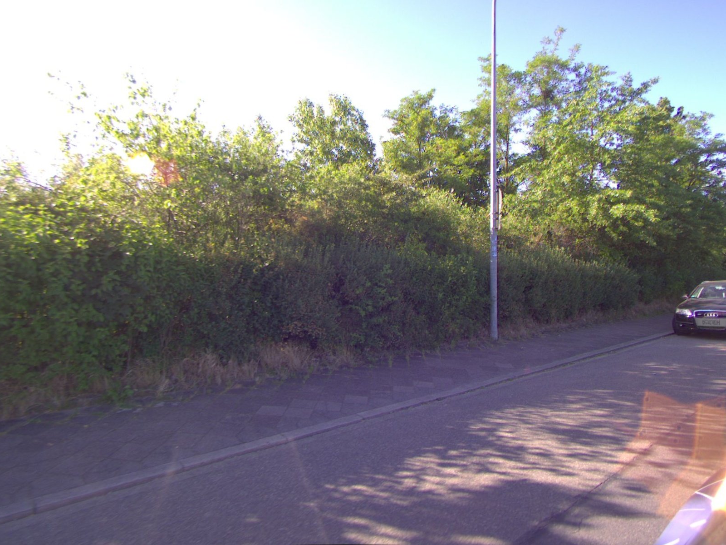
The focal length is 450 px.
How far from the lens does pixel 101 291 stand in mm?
5064

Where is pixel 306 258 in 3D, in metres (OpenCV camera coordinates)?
(-0.89, -0.22, 7.11)

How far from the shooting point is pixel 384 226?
9.85 meters

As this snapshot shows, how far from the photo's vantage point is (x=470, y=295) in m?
9.66

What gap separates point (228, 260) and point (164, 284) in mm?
1045

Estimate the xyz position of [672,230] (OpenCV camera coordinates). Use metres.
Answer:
(11.03, -1.47, 16.44)

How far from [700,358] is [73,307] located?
10051mm

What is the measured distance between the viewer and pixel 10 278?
458cm

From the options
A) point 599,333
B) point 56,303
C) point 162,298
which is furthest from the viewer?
point 599,333

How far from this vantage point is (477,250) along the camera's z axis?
11.2m

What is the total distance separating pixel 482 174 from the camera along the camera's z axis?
28836mm

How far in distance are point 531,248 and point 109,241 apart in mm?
12000

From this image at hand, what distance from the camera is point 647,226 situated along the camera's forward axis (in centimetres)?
1522

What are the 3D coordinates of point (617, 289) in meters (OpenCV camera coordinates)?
(8.37, 0.53, 15.15)

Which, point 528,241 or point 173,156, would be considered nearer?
point 173,156

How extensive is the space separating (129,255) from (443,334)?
5.97m

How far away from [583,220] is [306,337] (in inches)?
477

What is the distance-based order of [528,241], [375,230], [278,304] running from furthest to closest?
[528,241], [375,230], [278,304]

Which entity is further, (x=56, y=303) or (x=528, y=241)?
(x=528, y=241)

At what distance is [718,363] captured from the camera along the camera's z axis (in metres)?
7.85

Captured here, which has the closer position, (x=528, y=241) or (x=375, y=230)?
(x=375, y=230)

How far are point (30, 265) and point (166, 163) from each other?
219 centimetres

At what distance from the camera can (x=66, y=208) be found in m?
5.15
